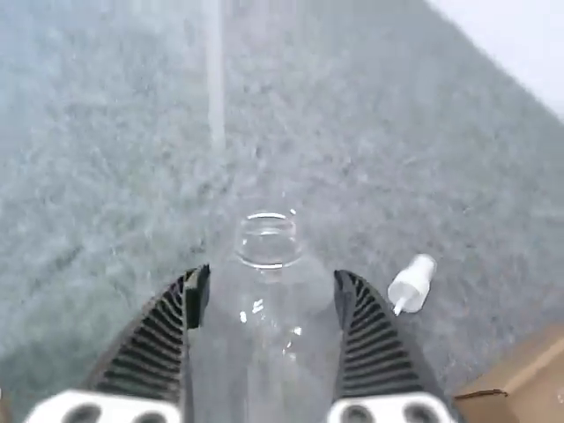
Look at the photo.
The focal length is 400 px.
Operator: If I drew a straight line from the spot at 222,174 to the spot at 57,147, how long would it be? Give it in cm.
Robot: 11.8 cm
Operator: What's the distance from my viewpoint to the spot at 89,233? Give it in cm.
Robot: 26.2 cm
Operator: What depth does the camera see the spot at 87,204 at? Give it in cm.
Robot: 27.0 cm
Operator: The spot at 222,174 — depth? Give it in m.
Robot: 0.306 m
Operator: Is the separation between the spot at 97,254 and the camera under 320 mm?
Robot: Yes
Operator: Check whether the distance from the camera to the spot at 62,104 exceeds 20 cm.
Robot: Yes
